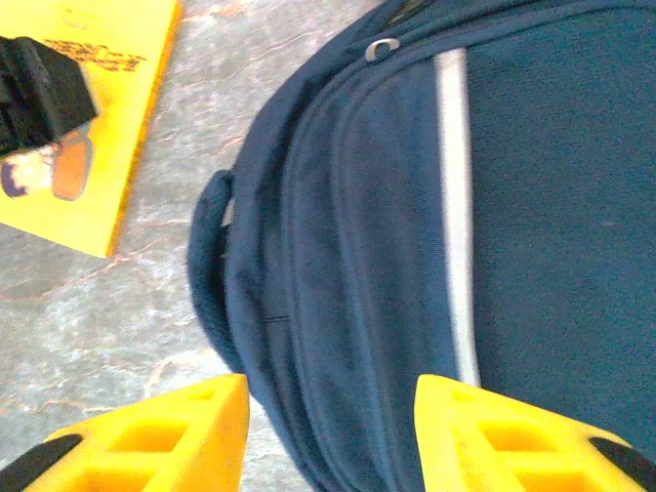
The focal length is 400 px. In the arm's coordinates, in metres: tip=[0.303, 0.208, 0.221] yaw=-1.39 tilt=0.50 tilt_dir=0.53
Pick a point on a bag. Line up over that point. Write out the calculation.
Bag: at (443, 187)
Spot straight below the gripper: (372, 317)
Error right in the picture: about 0.033 m
Error up in the picture: about 0.061 m
Picture right, in the arm's axes = (cos(yaw), sin(yaw)) = (cos(-1.39), sin(-1.39)) = (0.180, -0.984)
Picture up, in the arm's axes = (-sin(yaw), cos(yaw)) = (0.984, 0.180)
Move = error right * picture right + error up * picture up = 0.033 * (0.180, -0.984) + 0.061 * (0.984, 0.180) = (0.066, -0.021) m
New position = tip + move = (0.303, 0.208) + (0.066, -0.021) = (0.369, 0.187) m
Distance to move = sqrt(0.066^2 + (-0.021)^2) = 0.069 m
Lined up before the move (within 0.02 m)? 0.069 >= 0.02, so no
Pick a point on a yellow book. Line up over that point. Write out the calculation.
Yellow book: at (119, 38)
Spot straight below the gripper: (372, 317)
Error right in the picture: about -0.205 m
Error up in the picture: about 0.198 m
Picture right, in the arm's axes = (cos(yaw), sin(yaw)) = (cos(-1.39), sin(-1.39)) = (0.180, -0.984)
Picture up, in the arm's axes = (-sin(yaw), cos(yaw)) = (0.984, 0.180)
Move = error right * picture right + error up * picture up = -0.205 * (0.180, -0.984) + 0.198 * (0.984, 0.180) = (0.158, 0.237) m
New position = tip + move = (0.303, 0.208) + (0.158, 0.237) = (0.461, 0.445) m
Distance to move = sqrt(0.158^2 + 0.237^2) = 0.285 m
Lined up before the move (within 0.02 m)? 0.285 >= 0.02, so no
